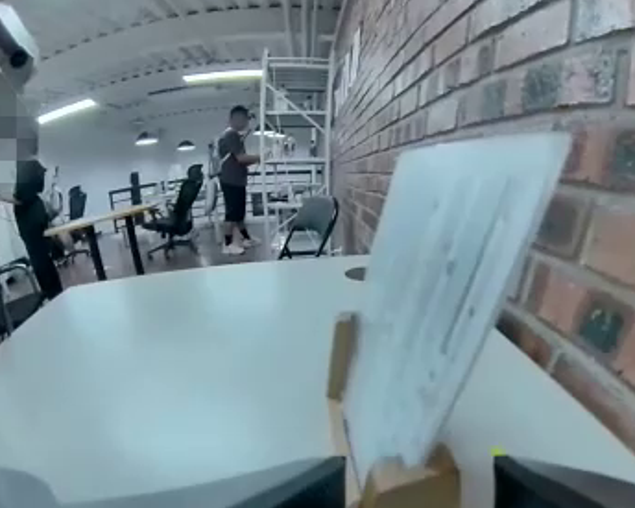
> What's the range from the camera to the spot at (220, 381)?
19.2 centimeters.
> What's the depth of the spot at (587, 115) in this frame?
Somewhere near 13.2 centimeters.
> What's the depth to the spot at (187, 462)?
Around 12.9 centimeters.
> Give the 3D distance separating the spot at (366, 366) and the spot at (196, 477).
Estimated: 10.9 centimeters.
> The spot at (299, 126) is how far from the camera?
It's roughly 280.1 centimeters from the lens.
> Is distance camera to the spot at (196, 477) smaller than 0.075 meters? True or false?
False.
